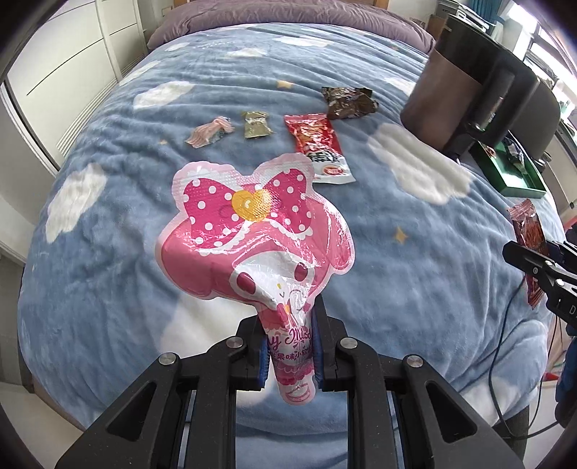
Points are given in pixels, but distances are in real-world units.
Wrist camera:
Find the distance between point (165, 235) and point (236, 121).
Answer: about 25.4 centimetres
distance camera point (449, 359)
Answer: about 16.0 centimetres
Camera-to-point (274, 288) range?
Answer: about 8.9 centimetres
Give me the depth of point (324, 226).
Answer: about 11.3 centimetres
